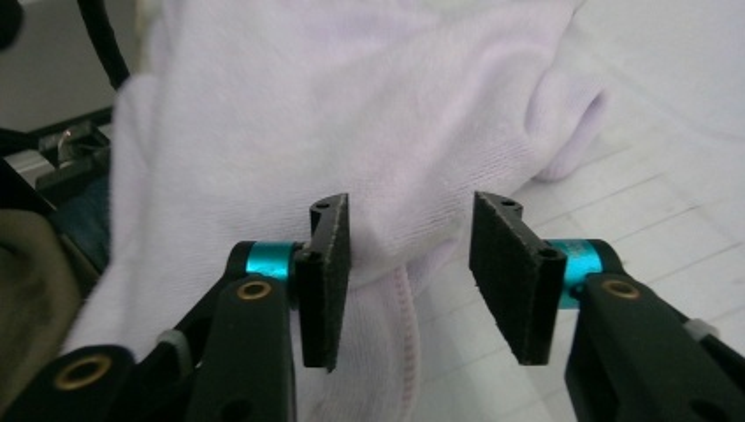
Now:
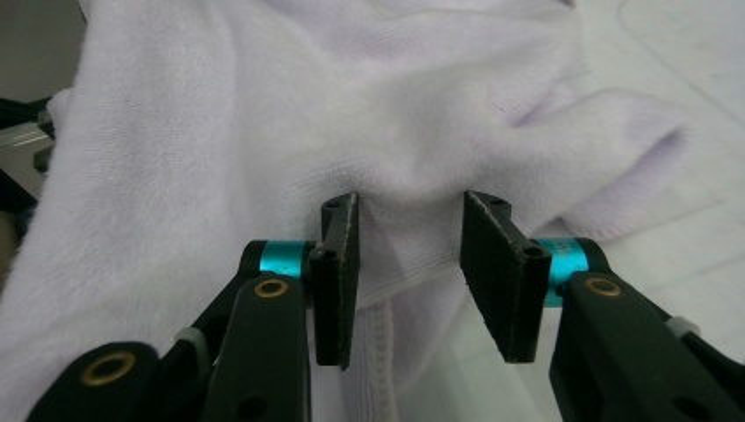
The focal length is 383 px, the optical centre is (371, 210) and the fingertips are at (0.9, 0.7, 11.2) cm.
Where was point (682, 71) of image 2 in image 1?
[604, 58]
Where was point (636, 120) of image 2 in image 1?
[572, 94]
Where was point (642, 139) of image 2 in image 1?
[578, 107]
